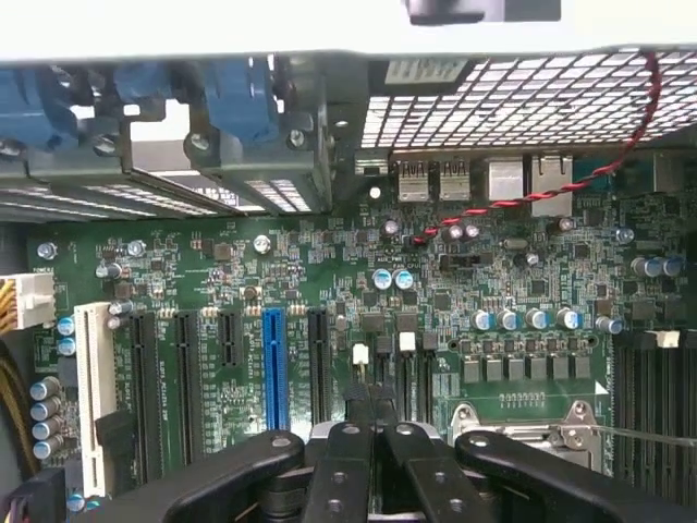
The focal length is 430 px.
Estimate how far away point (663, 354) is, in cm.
20.1
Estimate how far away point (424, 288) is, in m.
0.20
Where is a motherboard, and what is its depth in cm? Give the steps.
Position in the image: (245, 321)
Edges: (35, 359), (685, 278)
Span in the image = √((685 − 35)² + (359 − 278)²) = 655 px
True span ≈ 31.2 cm
Depth = focal length × true span / span in the image = 430 × 31.2 / 655 = 20.5 cm
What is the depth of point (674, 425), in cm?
20.3
